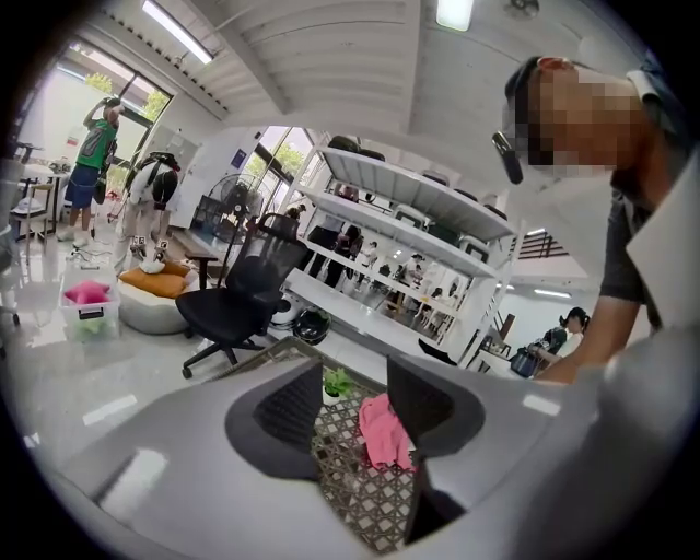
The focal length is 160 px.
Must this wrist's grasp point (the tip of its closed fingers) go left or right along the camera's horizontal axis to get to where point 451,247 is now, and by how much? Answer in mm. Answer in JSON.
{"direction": "right", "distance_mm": 719}

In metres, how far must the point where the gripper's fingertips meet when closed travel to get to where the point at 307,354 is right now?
0.578

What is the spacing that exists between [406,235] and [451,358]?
1.382 metres

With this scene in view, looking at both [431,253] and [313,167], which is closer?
[431,253]

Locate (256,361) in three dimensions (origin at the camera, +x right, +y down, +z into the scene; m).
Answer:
(-0.297, 0.258, 0.434)

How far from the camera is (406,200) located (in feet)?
5.297

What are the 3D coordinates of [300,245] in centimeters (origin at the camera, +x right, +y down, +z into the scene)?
(-39.0, -24.5, 118.2)

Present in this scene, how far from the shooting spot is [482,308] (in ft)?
4.798

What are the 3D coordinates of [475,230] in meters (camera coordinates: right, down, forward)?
(1.255, -0.494, 1.421)

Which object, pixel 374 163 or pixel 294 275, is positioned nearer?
pixel 374 163

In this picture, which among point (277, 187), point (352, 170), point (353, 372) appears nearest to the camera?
point (353, 372)

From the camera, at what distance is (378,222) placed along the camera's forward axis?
1405 millimetres

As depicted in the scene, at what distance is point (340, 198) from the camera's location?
1.230 metres

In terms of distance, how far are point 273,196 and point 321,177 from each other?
2218 millimetres

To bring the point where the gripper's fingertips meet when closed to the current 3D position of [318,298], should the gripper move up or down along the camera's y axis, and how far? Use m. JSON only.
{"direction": "down", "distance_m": 0.114}

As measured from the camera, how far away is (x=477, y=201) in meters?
1.281

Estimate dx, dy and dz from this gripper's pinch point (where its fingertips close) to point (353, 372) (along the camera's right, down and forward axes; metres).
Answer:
(-0.003, 0.321, 0.491)

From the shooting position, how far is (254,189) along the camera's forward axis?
159.82 inches

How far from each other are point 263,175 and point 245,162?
3.242 ft

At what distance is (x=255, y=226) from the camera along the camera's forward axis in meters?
1.156

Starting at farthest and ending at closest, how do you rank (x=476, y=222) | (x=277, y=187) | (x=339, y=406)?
(x=277, y=187) → (x=476, y=222) → (x=339, y=406)

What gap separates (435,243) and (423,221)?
0.342 meters

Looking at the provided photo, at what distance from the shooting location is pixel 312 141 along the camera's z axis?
5323mm

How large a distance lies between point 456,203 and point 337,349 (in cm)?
171.2

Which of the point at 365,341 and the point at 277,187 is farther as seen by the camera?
the point at 277,187

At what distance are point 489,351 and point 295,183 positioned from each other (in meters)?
3.317

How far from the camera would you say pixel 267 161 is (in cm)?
408.6
